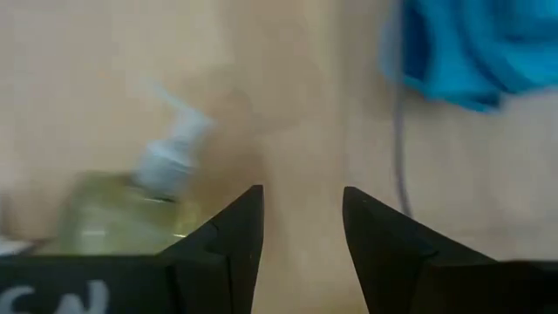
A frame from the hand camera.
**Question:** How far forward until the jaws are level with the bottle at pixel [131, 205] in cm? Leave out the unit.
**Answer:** 5.5

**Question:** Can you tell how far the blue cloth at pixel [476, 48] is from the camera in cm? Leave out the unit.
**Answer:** 13.8

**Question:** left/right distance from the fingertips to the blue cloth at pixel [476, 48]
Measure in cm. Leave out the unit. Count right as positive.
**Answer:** 8.7

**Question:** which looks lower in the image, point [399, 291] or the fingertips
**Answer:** point [399, 291]

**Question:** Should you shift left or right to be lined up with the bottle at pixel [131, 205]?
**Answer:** left

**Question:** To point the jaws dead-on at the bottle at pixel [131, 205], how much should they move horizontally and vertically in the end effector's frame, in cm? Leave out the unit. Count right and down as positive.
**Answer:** [-10.2, 3.2]

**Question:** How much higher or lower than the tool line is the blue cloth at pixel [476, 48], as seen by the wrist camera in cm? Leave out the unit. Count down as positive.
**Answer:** -5.8

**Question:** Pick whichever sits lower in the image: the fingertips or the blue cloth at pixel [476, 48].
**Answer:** the fingertips

